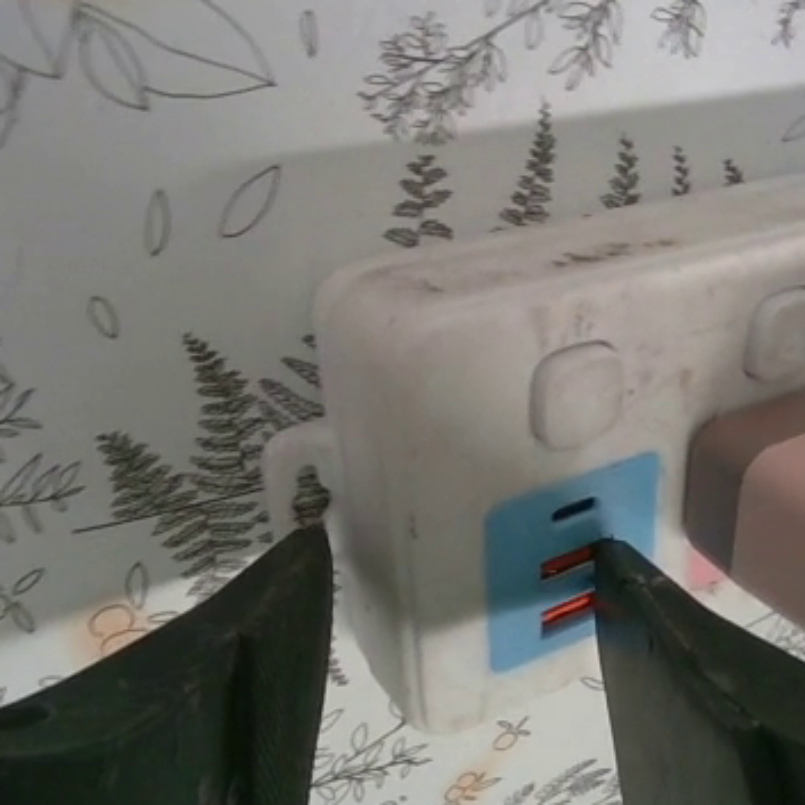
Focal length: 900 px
Is the gripper lined up with the power strip located at 509,370 to within 19 mm?
No

Project the fingertip-to-power strip located at 509,370 vector onto the approach axis: how long is it in mm?
8 mm

